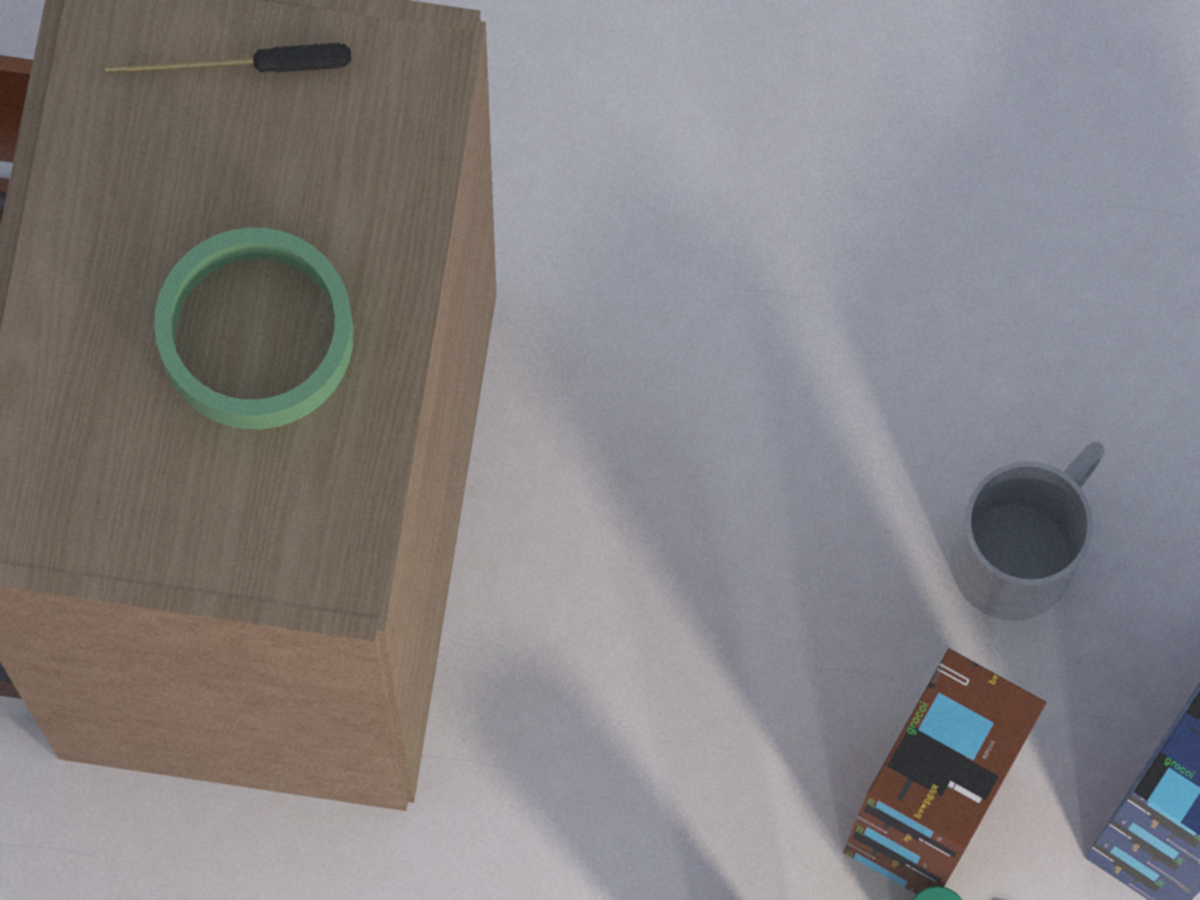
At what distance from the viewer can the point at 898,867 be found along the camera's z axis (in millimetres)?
2265

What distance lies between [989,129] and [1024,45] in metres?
0.06

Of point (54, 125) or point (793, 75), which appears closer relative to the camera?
point (54, 125)

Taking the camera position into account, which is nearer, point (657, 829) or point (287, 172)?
point (287, 172)

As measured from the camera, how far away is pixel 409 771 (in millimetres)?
2233

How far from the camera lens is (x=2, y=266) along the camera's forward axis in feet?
6.41

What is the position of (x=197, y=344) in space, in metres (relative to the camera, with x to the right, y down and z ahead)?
(-0.188, -0.049, 1.933)

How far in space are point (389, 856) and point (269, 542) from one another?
1.450 ft

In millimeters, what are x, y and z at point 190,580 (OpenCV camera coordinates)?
(-189, 60, 1903)

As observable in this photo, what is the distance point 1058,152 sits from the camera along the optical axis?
242.3 cm

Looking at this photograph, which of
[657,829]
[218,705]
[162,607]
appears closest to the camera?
[162,607]

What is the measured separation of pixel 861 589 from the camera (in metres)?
2.35

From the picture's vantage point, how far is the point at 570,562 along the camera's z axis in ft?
7.72

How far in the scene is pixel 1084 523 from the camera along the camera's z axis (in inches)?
89.95

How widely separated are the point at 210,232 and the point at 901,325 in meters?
0.57

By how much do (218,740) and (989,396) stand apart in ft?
1.65

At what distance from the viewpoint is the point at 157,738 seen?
2.21 meters

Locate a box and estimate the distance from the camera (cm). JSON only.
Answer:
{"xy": [942, 774], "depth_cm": 214.1}
